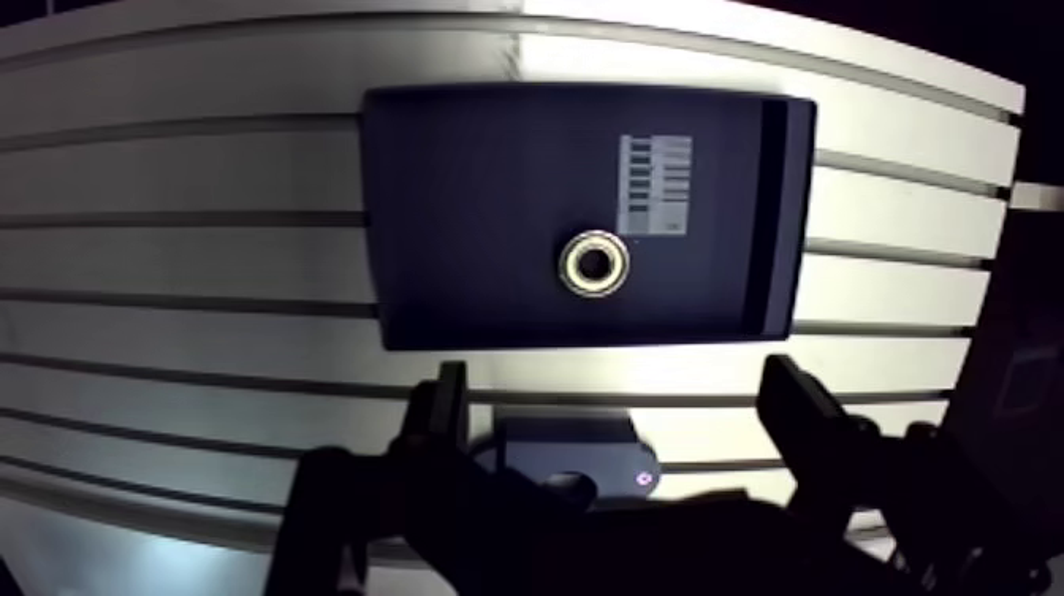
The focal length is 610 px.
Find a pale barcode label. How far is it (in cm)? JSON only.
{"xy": [656, 156], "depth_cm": 28.3}
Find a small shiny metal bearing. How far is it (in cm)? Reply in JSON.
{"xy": [592, 263], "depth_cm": 30.0}
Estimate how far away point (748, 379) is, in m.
0.339
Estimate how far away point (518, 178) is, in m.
0.287
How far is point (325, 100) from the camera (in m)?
0.275
